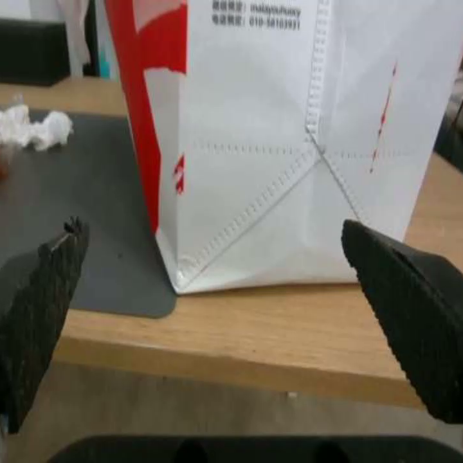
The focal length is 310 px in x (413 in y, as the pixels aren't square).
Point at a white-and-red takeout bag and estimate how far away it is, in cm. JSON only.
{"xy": [296, 143], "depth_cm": 22.5}
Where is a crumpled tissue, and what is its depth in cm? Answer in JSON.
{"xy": [22, 127], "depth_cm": 47.5}
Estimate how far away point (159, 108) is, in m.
0.230
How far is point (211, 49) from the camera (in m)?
0.207
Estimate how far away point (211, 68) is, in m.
0.210
